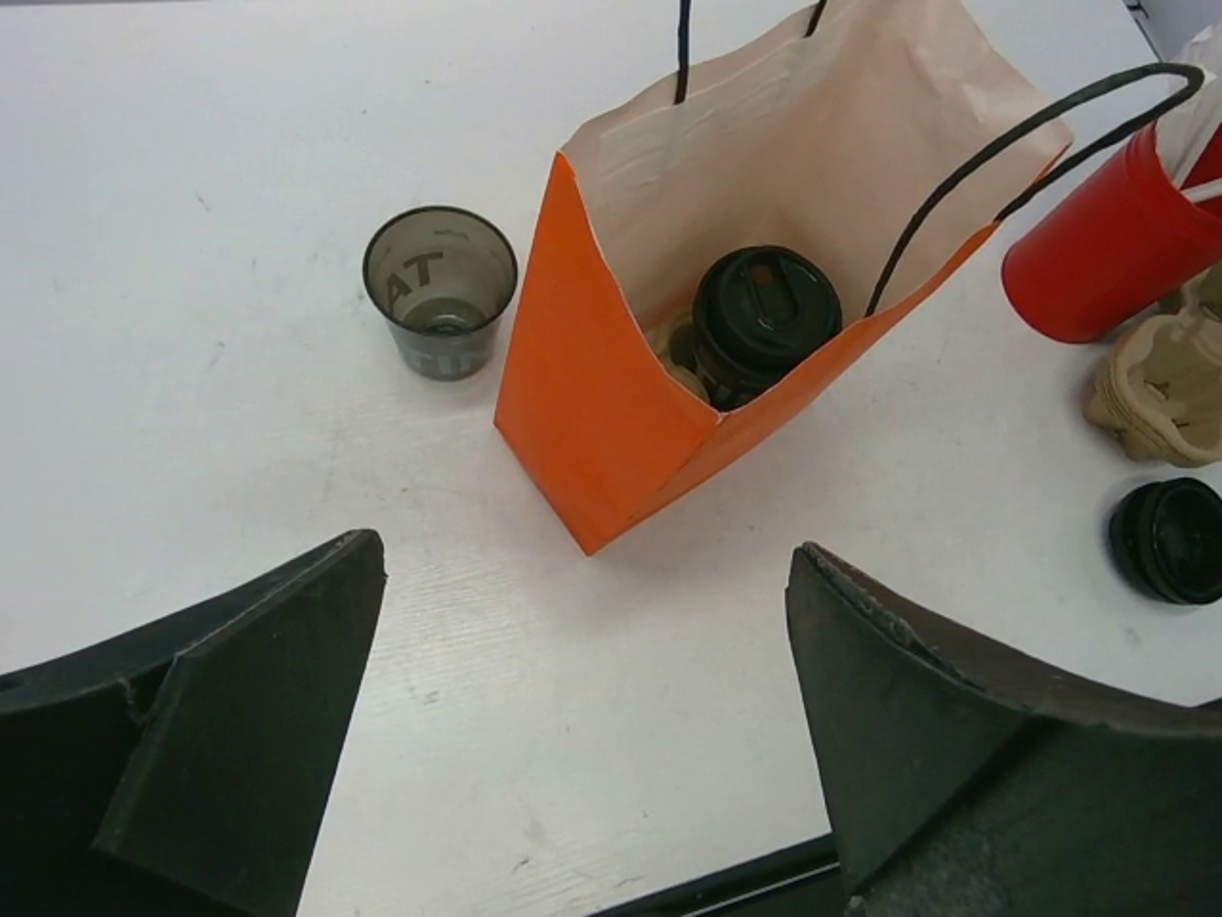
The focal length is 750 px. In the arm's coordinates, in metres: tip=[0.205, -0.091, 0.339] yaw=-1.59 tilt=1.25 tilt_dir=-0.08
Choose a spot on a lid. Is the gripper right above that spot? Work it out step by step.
Lid: pixel (766, 304)
Going straight down, the gripper lands at: (509, 681)
Error right in the picture ~ 0.130 m
Error up in the picture ~ 0.204 m
Picture right, in the arm's axes = (cos(yaw), sin(yaw)) = (cos(-1.59), sin(-1.59)) = (-0.019, -1.000)
Picture up, in the arm's axes = (-sin(yaw), cos(yaw)) = (1.000, -0.019)
Move = error right * picture right + error up * picture up = 0.130 * (-0.019, -1.000) + 0.204 * (1.000, -0.019) = (0.202, -0.134) m
Target = tip + move = (0.205, -0.091) + (0.202, -0.134) = (0.407, -0.225) m
Distance to move = sqrt(0.202**2 + (-0.134)**2) = 0.242 m
Lined up (within 0.02 m)? 0.242 >= 0.02, so no
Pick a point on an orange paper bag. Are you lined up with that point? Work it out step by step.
Orange paper bag: pixel (808, 144)
Going straight down, the gripper lands at: (509, 681)
Error right in the picture ~ 0.136 m
Error up in the picture ~ 0.268 m
Picture right, in the arm's axes = (cos(yaw), sin(yaw)) = (cos(-1.59), sin(-1.59)) = (-0.019, -1.000)
Picture up, in the arm's axes = (-sin(yaw), cos(yaw)) = (1.000, -0.019)
Move = error right * picture right + error up * picture up = 0.136 * (-0.019, -1.000) + 0.268 * (1.000, -0.019) = (0.265, -0.141) m
Target = tip + move = (0.205, -0.091) + (0.265, -0.141) = (0.470, -0.232) m
Distance to move = sqrt(0.265**2 + (-0.141)**2) = 0.300 m
Lined up (within 0.02 m)? 0.300 >= 0.02, so no
